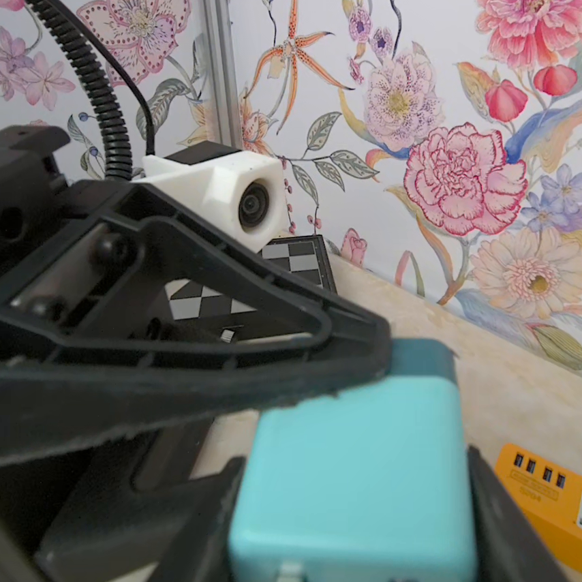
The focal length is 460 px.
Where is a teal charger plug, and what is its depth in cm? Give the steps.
Location: (354, 514)
Opposite edges: (243, 477), (469, 489)
Apparent span = sqrt((469 - 243)^2 + (489 - 477)^2) = 226 px
Real span: about 3.7 cm
Depth = focal length * real span / apparent span = 460 * 3.7 / 226 = 7.5 cm
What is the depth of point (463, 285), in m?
0.582
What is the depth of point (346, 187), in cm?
66.3
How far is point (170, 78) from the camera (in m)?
0.715
